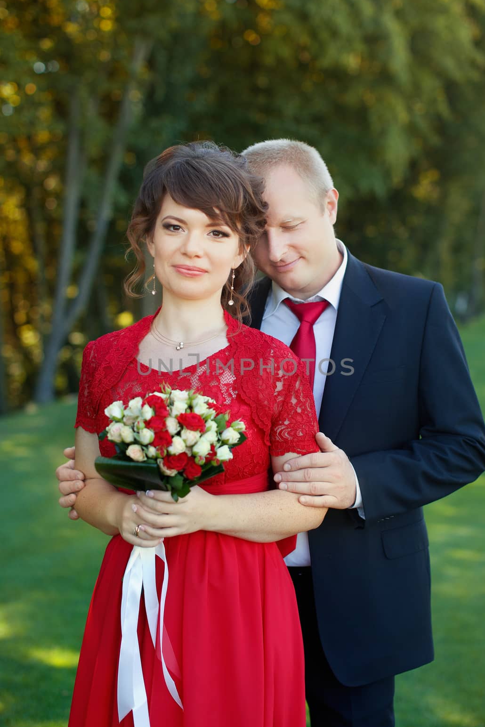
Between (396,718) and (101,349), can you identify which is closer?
(101,349)

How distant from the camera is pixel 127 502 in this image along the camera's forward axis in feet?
8.06

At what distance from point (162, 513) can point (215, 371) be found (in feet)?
1.68

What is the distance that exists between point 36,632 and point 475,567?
4433 mm

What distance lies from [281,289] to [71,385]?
1865cm

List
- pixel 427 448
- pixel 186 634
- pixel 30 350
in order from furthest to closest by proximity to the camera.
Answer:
pixel 30 350
pixel 427 448
pixel 186 634

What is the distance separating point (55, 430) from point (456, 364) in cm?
1122

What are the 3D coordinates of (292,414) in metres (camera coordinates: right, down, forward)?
(0.17, 0.17, 2.55)

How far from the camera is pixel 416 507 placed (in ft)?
9.98

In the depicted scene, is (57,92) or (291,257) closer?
(291,257)

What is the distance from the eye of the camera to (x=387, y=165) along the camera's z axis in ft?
59.0

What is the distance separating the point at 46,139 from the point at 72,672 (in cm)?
1437

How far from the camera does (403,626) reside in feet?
10.0

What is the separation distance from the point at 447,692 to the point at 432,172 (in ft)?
72.5

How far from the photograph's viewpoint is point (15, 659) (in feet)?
17.8

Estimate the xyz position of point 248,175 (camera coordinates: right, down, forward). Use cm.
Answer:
(2, -67, 270)

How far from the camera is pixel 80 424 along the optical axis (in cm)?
271

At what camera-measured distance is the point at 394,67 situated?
15557 mm

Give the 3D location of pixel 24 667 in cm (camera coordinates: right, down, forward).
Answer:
(-153, 214, 531)

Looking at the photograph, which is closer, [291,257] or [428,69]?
[291,257]

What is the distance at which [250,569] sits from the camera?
8.31 ft

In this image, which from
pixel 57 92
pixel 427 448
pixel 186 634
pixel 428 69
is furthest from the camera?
pixel 428 69

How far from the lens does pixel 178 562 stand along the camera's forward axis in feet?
8.32
